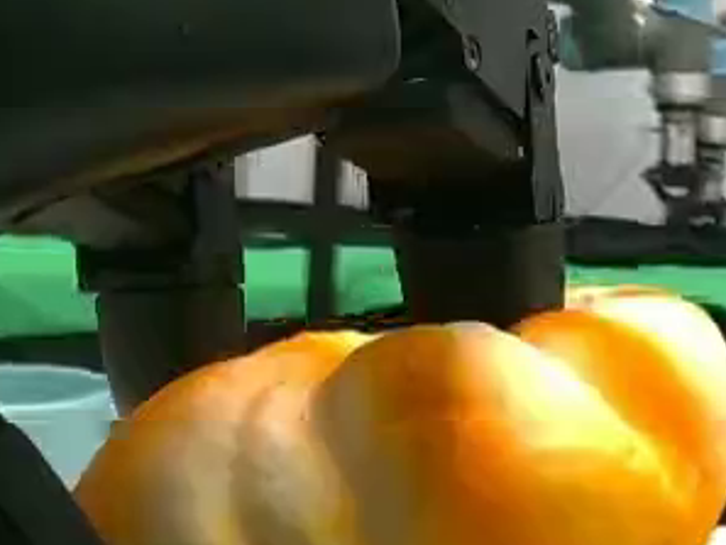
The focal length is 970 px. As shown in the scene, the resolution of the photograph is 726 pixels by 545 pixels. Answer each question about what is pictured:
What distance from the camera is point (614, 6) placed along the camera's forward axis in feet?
3.831

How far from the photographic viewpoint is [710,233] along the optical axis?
1235mm

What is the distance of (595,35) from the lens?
1185 millimetres

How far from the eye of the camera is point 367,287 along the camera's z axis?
87.4 cm

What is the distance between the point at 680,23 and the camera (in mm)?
1176
